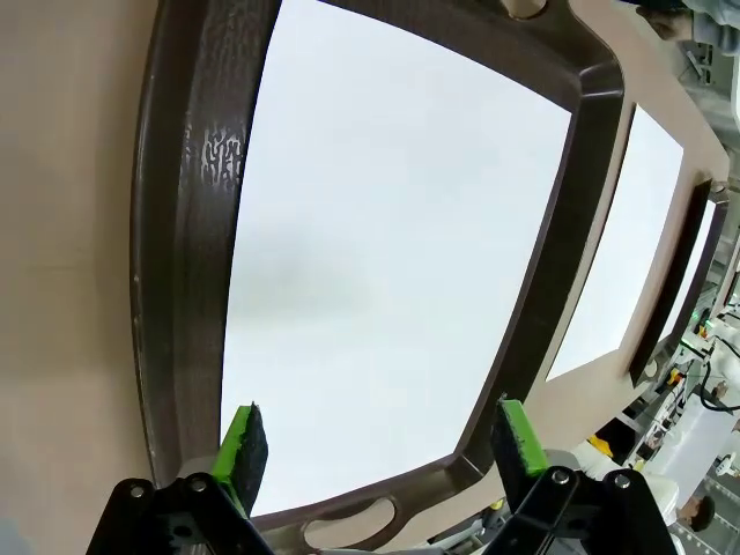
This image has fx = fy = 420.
For this image, determine the depth of the spot at pixel (621, 186). [mm] No need to be exact. Leave out the unit.
342

Which is closer to where the photo was taken from, the spot at pixel (324, 359) or the spot at pixel (161, 174)?
spot at pixel (161, 174)

Of the spot at pixel (419, 374) and the spot at pixel (115, 120), which one is farther from the camera?
spot at pixel (419, 374)

Which has the larger depth value, the spot at pixel (500, 185) or the spot at pixel (552, 298)?
spot at pixel (552, 298)

Estimate the true distance between the spot at pixel (552, 298) and the spot at pixel (621, 186). [mm] No need to be exact. Leave out the unit.
151

